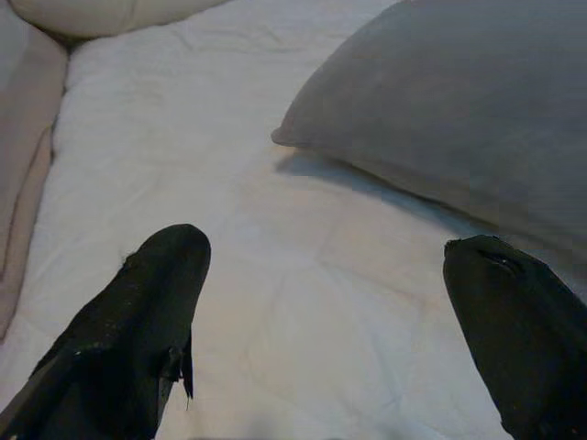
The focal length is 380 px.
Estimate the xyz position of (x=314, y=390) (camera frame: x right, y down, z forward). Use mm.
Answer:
(12, 111, 247)

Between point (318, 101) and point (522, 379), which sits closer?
point (522, 379)

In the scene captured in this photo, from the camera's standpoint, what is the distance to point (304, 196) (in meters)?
0.384

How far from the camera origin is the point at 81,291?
34.2 centimetres

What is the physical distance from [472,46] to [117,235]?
0.362 meters

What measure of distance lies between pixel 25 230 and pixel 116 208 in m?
0.101

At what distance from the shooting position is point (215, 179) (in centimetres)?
43.2

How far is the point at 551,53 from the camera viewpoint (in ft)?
0.791

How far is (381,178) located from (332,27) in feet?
1.628

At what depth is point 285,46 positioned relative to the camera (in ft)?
2.276

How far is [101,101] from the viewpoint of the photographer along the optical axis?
654mm

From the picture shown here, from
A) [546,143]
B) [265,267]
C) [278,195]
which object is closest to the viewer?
[546,143]

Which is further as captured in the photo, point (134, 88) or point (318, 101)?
point (134, 88)

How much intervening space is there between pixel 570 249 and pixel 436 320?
0.106 meters

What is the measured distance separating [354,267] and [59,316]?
10.14 inches

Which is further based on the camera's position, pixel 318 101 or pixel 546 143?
pixel 318 101

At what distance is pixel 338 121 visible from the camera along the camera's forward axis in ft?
1.060

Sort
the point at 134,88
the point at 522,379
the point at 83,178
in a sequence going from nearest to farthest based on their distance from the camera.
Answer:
the point at 522,379 → the point at 83,178 → the point at 134,88

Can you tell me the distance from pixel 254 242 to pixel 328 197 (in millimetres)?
88

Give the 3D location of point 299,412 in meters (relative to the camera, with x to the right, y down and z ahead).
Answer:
(0.002, 0.122, 0.239)

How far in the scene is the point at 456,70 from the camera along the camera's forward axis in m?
0.266

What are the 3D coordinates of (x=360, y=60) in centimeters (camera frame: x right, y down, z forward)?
(5.4, -13.4, 31.1)

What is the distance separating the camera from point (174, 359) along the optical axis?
0.077m
